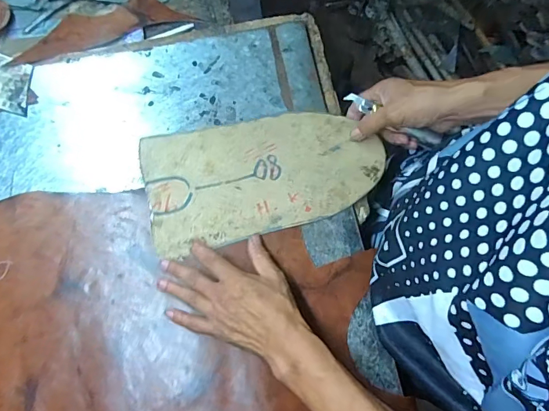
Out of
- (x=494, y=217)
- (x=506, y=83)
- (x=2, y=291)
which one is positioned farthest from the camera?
(x=2, y=291)

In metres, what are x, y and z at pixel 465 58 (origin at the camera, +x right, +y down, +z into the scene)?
(0.754, -0.580, 1.567)

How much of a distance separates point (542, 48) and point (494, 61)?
16.1 cm

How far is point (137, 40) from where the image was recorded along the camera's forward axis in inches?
21.99

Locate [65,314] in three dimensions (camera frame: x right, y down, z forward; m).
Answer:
(-0.234, 0.122, 0.440)

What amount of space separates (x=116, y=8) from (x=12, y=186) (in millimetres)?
305

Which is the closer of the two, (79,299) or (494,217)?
(494,217)

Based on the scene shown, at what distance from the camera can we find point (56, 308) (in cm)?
44.2

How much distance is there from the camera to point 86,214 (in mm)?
478

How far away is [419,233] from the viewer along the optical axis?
362 mm

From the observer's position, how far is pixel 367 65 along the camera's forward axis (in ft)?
5.72

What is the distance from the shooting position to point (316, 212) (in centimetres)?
48.8

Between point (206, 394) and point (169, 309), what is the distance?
9.8 centimetres

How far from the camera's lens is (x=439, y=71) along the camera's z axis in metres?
1.60

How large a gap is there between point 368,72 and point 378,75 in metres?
0.05

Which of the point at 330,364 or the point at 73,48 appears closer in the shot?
the point at 330,364

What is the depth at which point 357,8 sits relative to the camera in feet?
5.52

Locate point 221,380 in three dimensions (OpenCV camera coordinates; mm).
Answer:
(-57, 190, 434)

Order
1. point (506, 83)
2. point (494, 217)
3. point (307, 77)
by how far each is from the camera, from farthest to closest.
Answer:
point (307, 77) → point (506, 83) → point (494, 217)

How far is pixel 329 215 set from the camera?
19.23 inches

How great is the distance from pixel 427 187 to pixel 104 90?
1.401ft

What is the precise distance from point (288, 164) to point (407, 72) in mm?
1366
